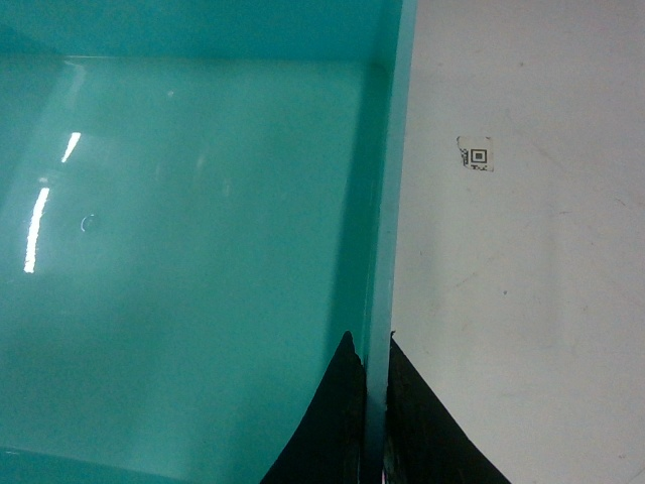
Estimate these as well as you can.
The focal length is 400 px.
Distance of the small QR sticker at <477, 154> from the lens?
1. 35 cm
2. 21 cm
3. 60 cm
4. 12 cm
2

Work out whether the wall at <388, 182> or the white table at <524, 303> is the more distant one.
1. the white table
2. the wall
1

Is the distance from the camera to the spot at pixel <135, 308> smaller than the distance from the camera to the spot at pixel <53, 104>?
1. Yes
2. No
1

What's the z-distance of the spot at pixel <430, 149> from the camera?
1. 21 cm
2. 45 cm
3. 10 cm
1

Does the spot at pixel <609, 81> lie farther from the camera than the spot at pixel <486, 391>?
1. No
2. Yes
2

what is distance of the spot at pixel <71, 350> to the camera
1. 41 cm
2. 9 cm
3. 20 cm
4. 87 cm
3

